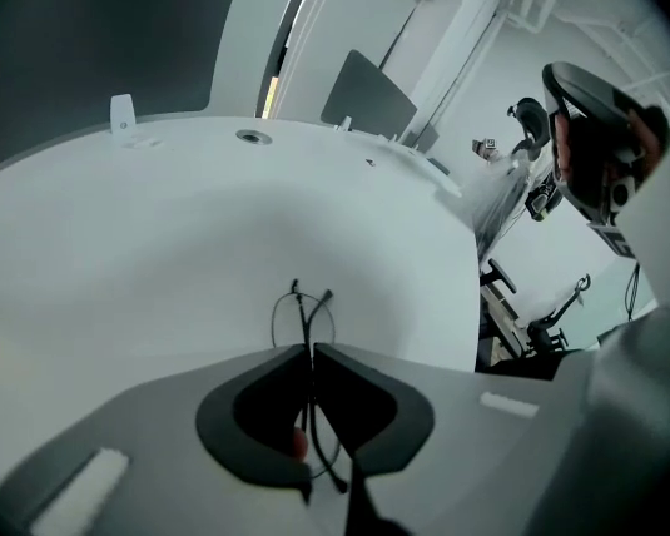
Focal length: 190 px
The distance between the lens and the spot at pixel x=212, y=247 is 153 millimeters.
Of the spot at pixel x=173, y=183 and the spot at pixel x=465, y=174, the one with the larger depth is the spot at pixel x=465, y=174.
The vector from the spot at pixel x=465, y=174 to the spot at pixel x=312, y=149 has a length of 1923 millimeters.
The spot at pixel x=312, y=149 lies at roughly 379 millimeters from the camera.
